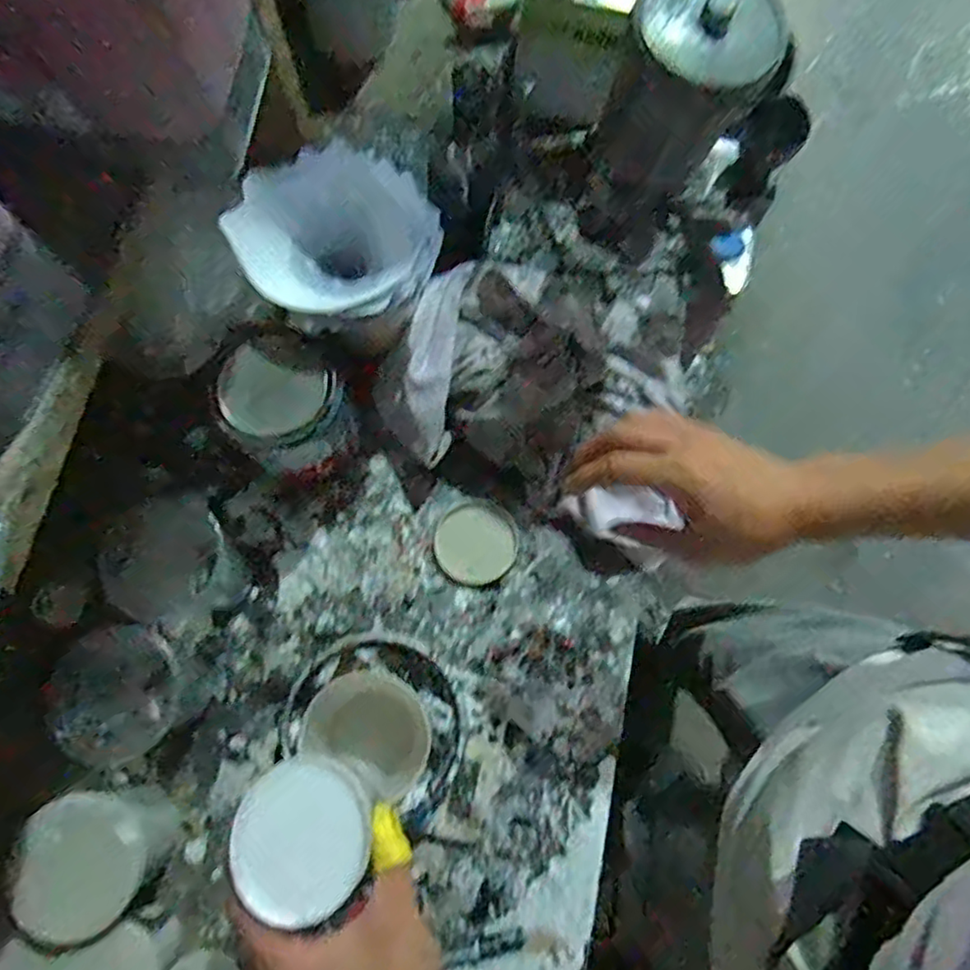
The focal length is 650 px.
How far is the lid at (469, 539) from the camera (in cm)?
65.0
